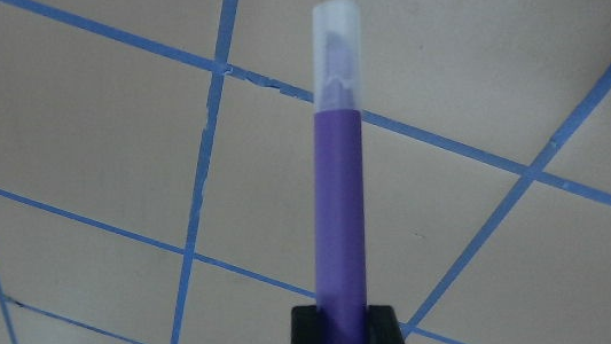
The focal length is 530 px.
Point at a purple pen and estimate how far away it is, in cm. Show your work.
Pixel: (337, 120)
Edge pixels: (315, 210), (362, 208)
Apparent size = sqrt((362 - 315)^2 + (210 - 208)^2) = 47 px
Physical size: about 1.5 cm
Depth = focal length * physical size / apparent size = 530 * 1.5 / 47 = 16.9 cm
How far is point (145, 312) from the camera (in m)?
0.643
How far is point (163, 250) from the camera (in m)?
0.550
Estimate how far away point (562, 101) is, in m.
0.343
